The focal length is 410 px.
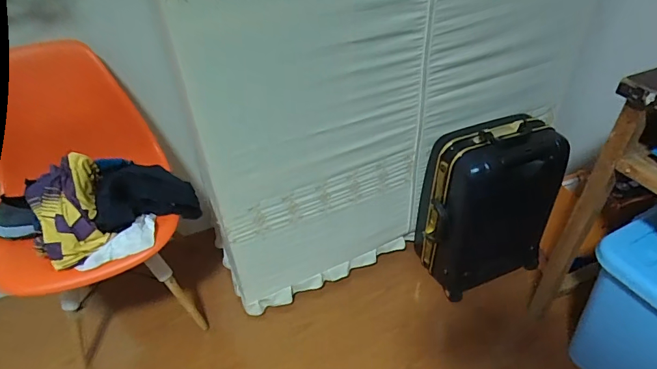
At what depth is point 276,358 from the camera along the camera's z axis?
48.37 inches

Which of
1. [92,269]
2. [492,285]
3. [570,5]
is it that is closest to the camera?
[92,269]

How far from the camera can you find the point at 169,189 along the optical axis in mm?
1080

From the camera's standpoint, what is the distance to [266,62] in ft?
3.087

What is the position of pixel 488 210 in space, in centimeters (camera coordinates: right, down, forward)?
(48.6, 7.8, 124.5)

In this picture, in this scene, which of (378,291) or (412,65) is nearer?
(412,65)

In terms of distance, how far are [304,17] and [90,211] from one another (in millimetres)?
693

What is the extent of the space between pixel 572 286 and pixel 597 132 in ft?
1.883

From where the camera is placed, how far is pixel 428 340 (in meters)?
1.273

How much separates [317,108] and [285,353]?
73.9cm

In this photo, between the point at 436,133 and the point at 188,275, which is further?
the point at 188,275

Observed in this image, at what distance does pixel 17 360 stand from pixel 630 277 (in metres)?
1.660

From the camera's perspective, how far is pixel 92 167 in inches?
40.65

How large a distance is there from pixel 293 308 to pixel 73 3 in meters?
1.098

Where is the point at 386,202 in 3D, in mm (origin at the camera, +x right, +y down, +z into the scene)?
(183, 57, 1305)

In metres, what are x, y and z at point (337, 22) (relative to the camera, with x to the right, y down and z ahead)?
(0.019, -0.352, 0.889)

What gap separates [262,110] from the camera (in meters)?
1.046

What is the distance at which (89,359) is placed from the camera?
4.019 feet

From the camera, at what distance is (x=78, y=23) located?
3.807 ft

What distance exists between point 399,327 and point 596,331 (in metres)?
0.542

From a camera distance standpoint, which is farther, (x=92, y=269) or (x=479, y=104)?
(x=479, y=104)

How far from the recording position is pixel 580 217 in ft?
3.278

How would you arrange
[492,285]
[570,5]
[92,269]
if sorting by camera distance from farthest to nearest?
[492,285]
[570,5]
[92,269]
